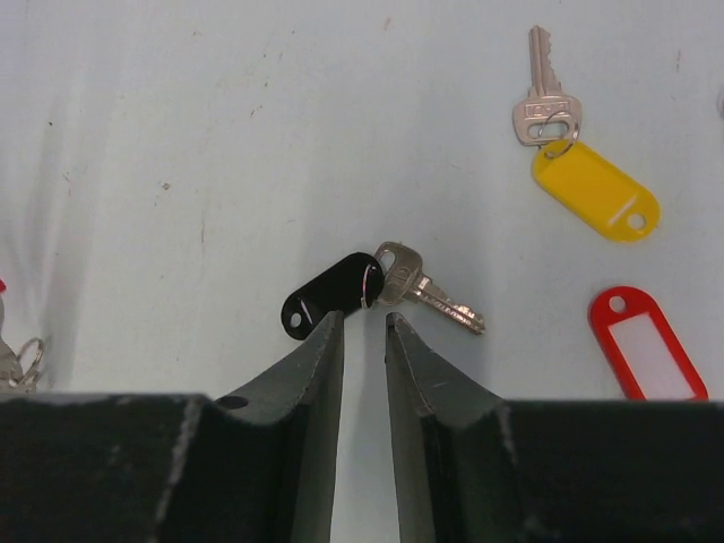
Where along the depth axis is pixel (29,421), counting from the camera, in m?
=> 0.034
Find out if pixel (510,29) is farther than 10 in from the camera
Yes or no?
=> No
